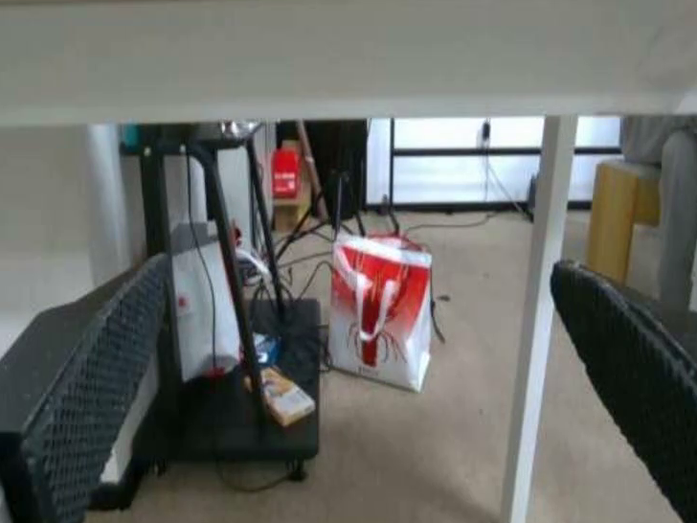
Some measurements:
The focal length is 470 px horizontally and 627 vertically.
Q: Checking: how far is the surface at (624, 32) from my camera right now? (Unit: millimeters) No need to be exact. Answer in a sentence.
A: Its depth is about 227 mm.
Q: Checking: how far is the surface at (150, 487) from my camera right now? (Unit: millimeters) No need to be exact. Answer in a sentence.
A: Its depth is about 1025 mm.
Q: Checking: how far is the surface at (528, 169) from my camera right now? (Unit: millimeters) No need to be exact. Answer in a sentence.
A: Its depth is about 2944 mm.
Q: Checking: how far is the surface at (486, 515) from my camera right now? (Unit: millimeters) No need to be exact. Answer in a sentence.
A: Its depth is about 1003 mm.
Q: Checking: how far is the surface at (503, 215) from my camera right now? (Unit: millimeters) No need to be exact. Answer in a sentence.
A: Its depth is about 2946 mm.
